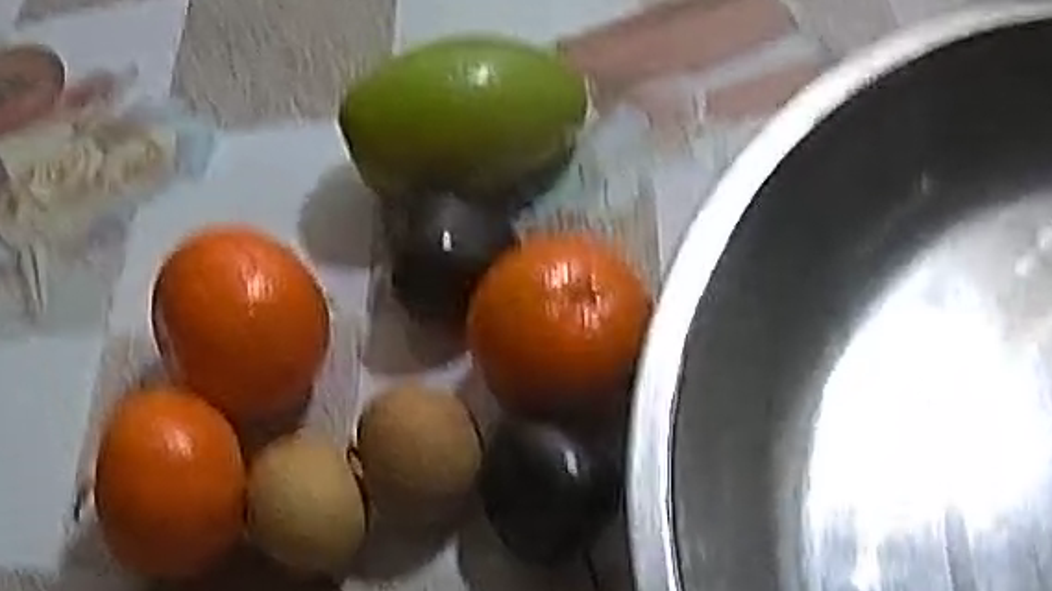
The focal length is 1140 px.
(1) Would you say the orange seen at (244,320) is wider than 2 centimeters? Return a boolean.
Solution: true
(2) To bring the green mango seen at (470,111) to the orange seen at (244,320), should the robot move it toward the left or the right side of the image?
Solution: left
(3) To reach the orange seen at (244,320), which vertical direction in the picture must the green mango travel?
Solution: down
